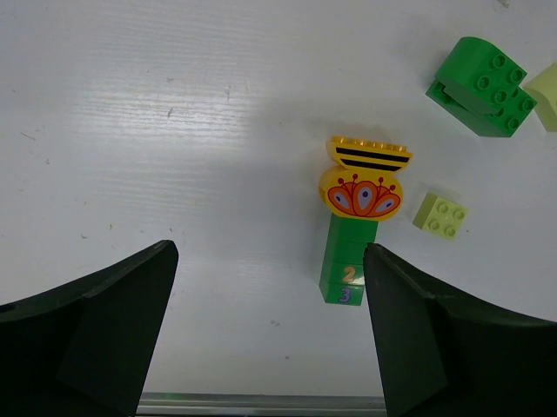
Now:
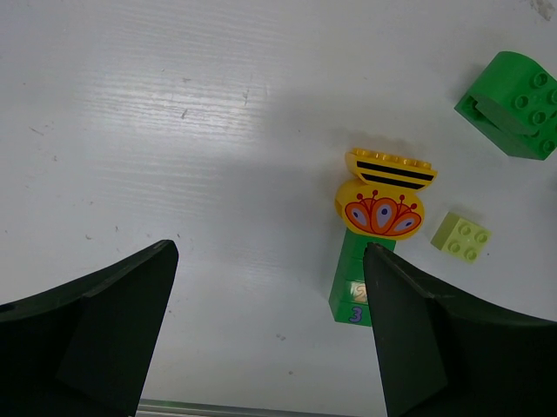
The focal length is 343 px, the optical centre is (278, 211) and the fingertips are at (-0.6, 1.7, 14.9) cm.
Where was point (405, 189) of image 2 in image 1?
[383, 172]
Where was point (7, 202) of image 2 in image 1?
[3, 207]
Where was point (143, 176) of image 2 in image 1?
[133, 174]
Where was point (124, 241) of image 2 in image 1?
[118, 238]
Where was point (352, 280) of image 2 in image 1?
[340, 262]
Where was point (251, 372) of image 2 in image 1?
[249, 360]
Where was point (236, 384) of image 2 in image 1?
[235, 373]
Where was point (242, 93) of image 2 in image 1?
[224, 89]
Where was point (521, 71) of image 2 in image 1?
[481, 54]
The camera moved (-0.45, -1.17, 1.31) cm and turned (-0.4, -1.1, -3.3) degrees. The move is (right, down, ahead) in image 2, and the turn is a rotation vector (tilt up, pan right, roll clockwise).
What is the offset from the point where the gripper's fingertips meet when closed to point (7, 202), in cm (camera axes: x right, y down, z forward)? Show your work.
Match in image 1: (3, 207)
Lens distortion: small
Corrected for the turn = (3, 207) rotated by (0.4, 1.1, 3.3) degrees = (14, 189)
Parallax in y = 189 - 202 = -13 px
Pixels from centre = 189 - 211 = -22 px
Depth = (focal length * move down - pixels from centre * move ahead) / parallax = (343 * (-1.17) - (-22) * 1.31) / (-13) = (-401.31 - (-28.82)) / (-13) = -372.49 / (-13) = 28.7 cm
Right of the camera ≈ -23.1 cm
Down from the camera ≈ -0.7 cm
From the fingertips = (right, down, depth) - fingertips = (-23.1, -0.7, 28.7) - (-0.6, 1.7, 14.9) = (-22.5, -2.4, 13.8) cm
Is that point where the fingertips would close? no
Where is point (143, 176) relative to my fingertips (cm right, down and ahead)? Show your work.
Match in image 1: (133, 174)
Lens distortion: small
Corrected for the turn = (133, 174) rotated by (0.4, 1.1, 3.3) degrees = (143, 164)
Parallax in y = 164 - 176 = -12 px
Pixels from centre = 164 - 211 = -47 px
Depth = (focal length * move down - pixels from centre * move ahead) / parallax = (343 * (-1.17) - (-47) * 1.31) / (-12) = (-401.31 - (-61.57)) / (-12) = -339.74 / (-12) = 28.3 cm
Right of the camera = (x - centre x) * depth / focal length = (143 - 278) * 28.3 / 343 = -11.1 cm
Down from the camera = (y - centre y) * depth / focal length = (176 - 211) * 28.3 / 343 = -2.9 cm
From the fingertips = (right, down, depth) - fingertips = (-11.1, -2.9, 28.3) - (-0.6, 1.7, 14.9) = (-10.5, -4.6, 13.4) cm
Is that point where the fingertips would close? no
